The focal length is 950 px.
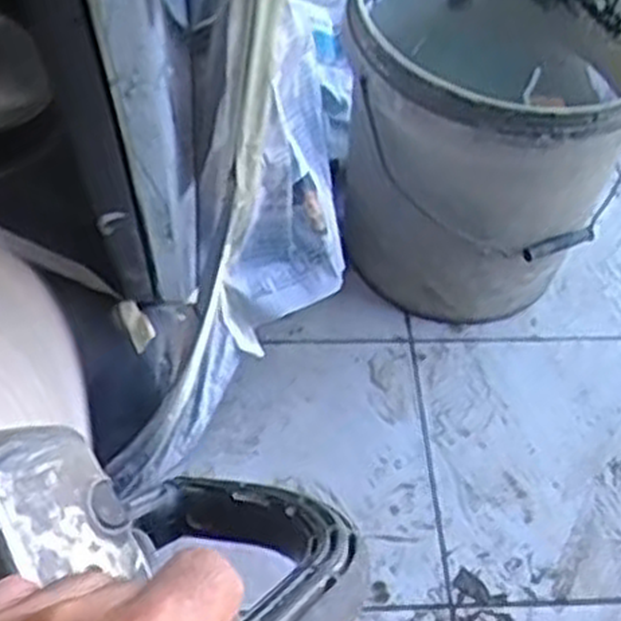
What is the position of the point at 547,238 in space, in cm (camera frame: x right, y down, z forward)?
(22.6, -6.8, 90.8)

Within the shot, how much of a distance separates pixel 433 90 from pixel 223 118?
0.806 feet

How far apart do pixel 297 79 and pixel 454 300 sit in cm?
32.7

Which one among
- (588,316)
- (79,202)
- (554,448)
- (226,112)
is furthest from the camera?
(588,316)

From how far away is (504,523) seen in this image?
2.922 ft

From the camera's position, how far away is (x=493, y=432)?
0.94 meters

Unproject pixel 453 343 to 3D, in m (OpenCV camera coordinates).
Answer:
(0.153, 0.036, 1.010)

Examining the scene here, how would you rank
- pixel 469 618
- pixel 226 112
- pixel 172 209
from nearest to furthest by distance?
pixel 172 209 → pixel 226 112 → pixel 469 618

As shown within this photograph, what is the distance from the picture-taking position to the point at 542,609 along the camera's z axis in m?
0.84

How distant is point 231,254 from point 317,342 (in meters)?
0.33

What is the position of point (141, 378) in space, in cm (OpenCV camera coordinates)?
(-9.6, 3.9, 53.7)

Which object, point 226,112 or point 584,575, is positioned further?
point 584,575

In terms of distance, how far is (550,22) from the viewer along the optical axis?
3.103 ft

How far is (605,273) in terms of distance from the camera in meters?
1.06

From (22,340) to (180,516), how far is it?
11.1 centimetres

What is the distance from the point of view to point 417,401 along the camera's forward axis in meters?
0.96

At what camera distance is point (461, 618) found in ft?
2.73

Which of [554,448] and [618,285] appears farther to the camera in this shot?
[618,285]

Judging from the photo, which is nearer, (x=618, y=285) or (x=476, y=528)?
(x=476, y=528)

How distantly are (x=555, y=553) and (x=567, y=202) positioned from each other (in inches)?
12.77

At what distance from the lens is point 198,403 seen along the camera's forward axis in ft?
2.16

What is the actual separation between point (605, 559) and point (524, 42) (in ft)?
1.67

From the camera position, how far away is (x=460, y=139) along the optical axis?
78.7 centimetres
